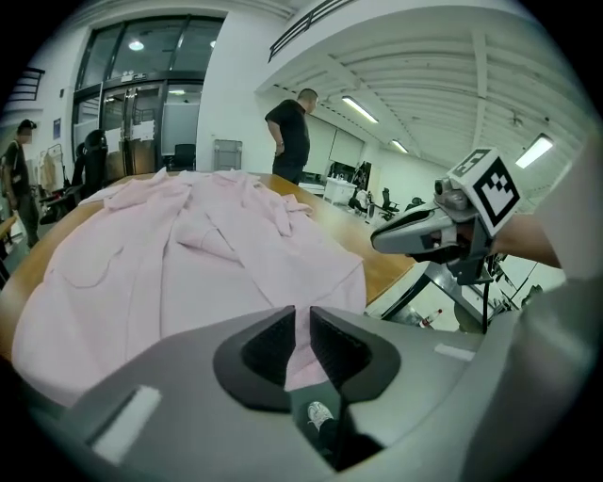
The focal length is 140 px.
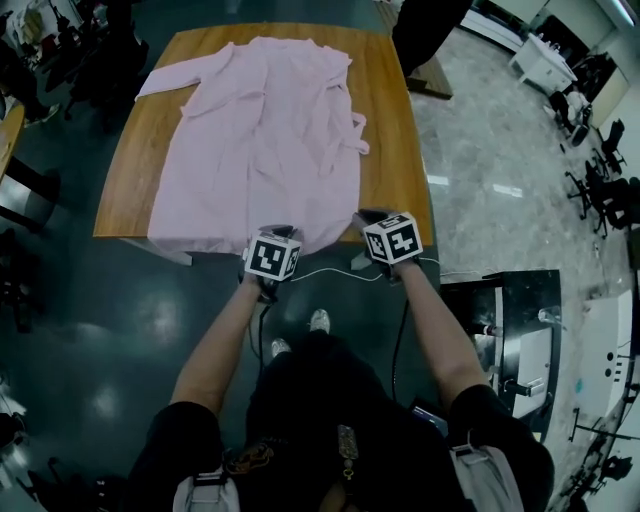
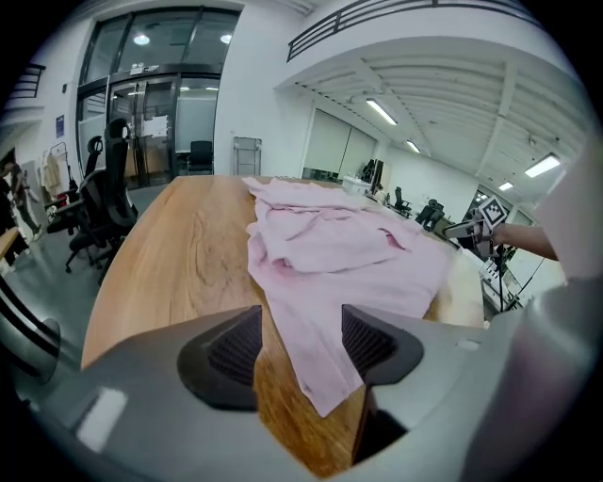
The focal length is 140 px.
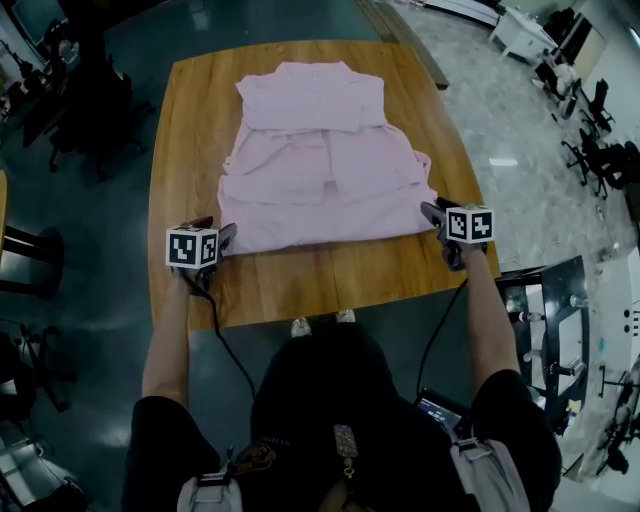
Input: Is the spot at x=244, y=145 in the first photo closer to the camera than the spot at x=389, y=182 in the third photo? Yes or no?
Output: Yes
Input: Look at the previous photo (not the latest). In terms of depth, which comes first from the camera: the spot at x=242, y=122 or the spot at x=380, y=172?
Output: The spot at x=242, y=122
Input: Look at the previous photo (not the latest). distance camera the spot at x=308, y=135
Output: 3.35 metres
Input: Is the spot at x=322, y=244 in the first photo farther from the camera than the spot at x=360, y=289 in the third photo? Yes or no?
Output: Yes
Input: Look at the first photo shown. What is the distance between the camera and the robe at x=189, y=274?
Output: 0.15 metres
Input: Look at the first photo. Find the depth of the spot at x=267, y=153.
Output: 3.38 metres
